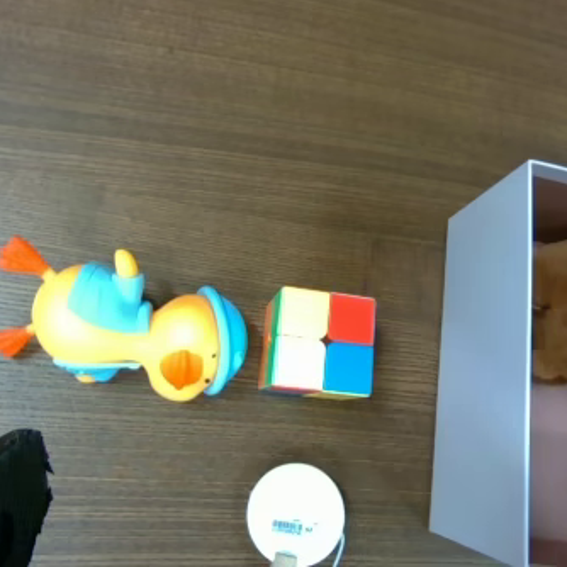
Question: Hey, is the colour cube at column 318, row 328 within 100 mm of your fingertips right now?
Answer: No.

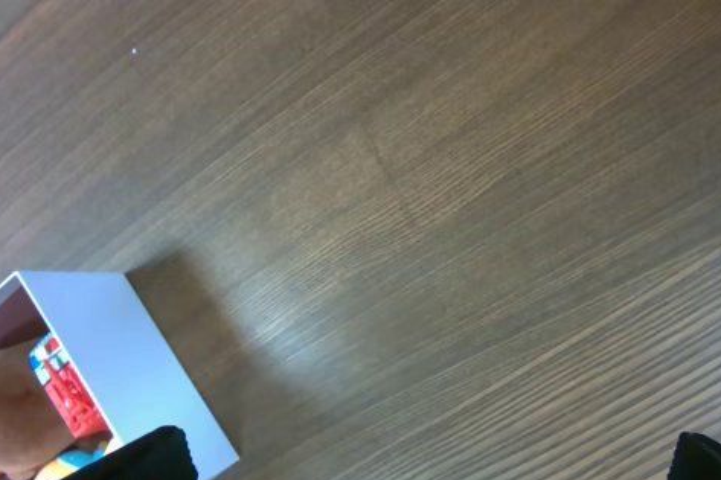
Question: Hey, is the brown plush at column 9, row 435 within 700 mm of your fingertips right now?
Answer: Yes.

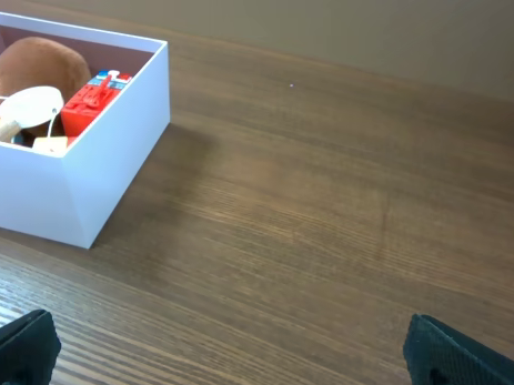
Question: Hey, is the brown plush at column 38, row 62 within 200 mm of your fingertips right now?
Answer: No.

